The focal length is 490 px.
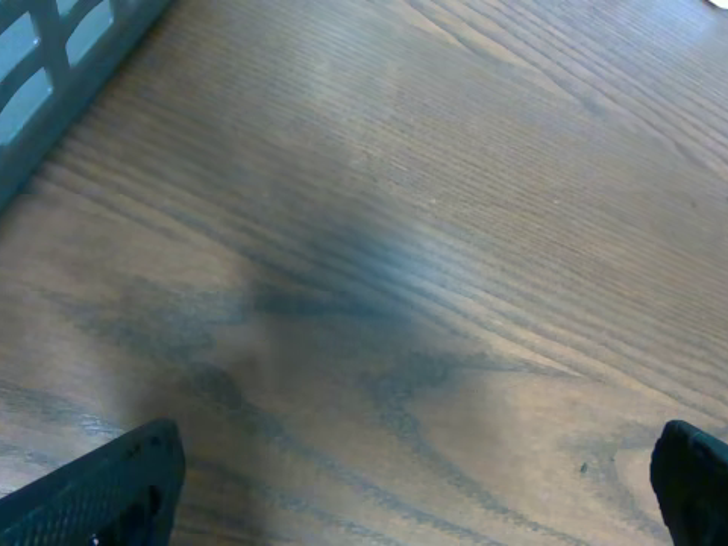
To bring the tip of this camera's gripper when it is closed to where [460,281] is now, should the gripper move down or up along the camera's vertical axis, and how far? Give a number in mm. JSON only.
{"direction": "up", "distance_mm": 30}

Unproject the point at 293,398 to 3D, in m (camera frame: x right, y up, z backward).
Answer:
(-0.026, -0.048, -0.191)

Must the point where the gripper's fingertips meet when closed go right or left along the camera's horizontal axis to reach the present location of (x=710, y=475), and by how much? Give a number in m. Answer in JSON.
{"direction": "right", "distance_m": 0.047}

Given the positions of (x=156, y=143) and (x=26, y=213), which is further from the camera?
(x=156, y=143)

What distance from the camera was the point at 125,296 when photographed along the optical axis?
18.6 centimetres

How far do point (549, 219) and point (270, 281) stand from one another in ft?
0.507

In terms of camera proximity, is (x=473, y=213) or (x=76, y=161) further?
(x=473, y=213)

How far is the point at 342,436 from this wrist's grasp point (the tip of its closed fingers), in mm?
103

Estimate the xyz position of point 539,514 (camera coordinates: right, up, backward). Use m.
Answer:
(0.076, -0.105, -0.205)

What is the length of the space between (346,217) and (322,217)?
0.011 metres

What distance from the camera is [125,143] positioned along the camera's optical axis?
205 millimetres

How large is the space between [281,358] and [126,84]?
0.131 m

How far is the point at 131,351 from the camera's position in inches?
7.10

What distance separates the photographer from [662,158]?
0.311 meters

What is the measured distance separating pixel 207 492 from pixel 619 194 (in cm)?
26.8

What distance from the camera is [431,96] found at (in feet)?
0.870

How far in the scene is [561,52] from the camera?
315 mm

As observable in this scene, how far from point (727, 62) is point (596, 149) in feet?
0.671

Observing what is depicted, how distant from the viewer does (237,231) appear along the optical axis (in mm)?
207

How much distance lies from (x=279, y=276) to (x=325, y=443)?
0.068 meters

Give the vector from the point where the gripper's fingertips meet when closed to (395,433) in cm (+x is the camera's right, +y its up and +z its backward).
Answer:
(0.4, -3.1, -10.3)

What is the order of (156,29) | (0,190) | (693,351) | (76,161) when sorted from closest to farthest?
1. (0,190)
2. (76,161)
3. (156,29)
4. (693,351)

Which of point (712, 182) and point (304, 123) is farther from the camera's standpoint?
point (712, 182)

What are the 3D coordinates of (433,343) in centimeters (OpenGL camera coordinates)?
(3.1, -3.1, -21.6)

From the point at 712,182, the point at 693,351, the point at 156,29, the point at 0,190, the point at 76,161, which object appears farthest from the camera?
the point at 712,182

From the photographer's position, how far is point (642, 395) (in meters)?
0.242

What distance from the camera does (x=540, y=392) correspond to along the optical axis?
0.224m
